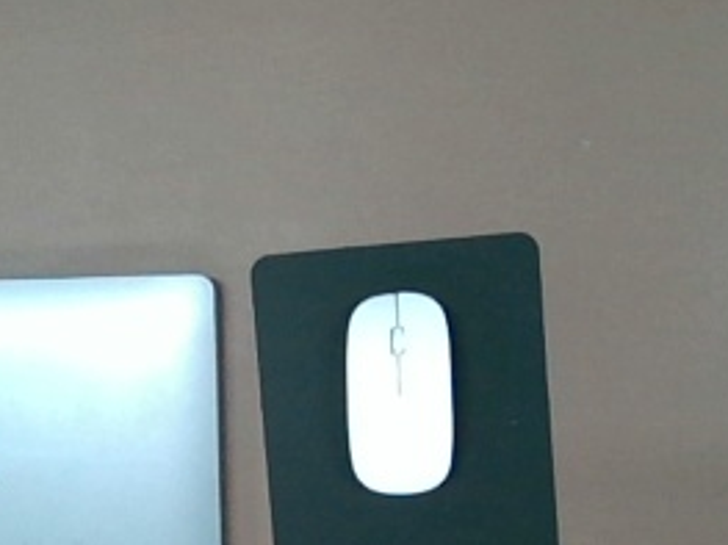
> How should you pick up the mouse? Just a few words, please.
Gently grip its long sides
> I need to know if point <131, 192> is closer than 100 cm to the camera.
Yes
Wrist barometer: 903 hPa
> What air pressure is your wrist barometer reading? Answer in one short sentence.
My wrist barometer is reading 903 hPa.
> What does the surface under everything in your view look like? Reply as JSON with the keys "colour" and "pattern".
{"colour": "greyish brown", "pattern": "plain"}
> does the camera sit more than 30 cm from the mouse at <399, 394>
Yes
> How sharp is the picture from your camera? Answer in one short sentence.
The picture is a bit soft and grainy, with little fine detail.
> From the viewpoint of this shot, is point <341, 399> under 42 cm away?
No
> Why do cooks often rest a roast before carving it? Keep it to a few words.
So it keeps its juices
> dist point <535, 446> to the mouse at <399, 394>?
8.4 cm
